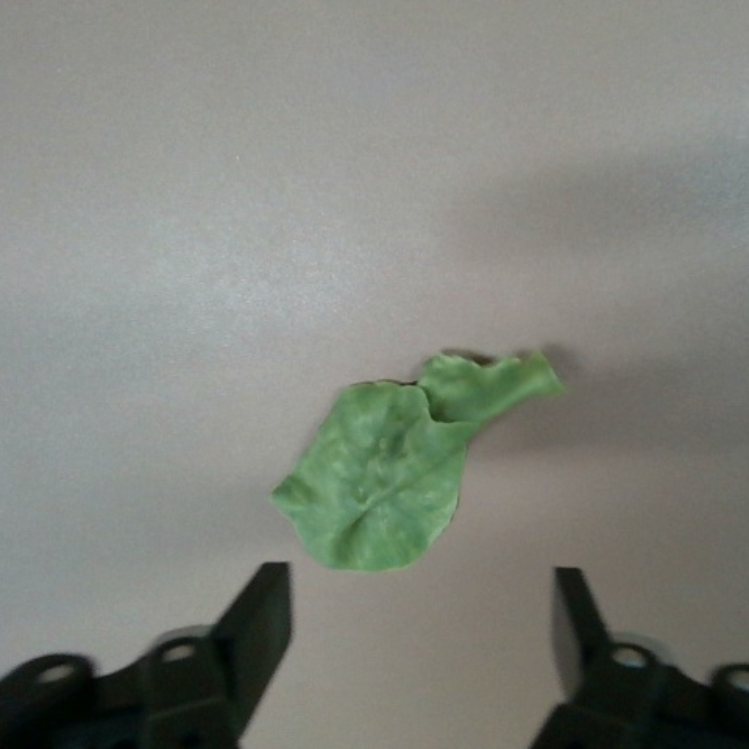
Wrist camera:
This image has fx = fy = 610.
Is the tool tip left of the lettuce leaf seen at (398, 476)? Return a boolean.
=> False
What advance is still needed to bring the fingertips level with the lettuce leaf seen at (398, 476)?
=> ~4.4 inches.
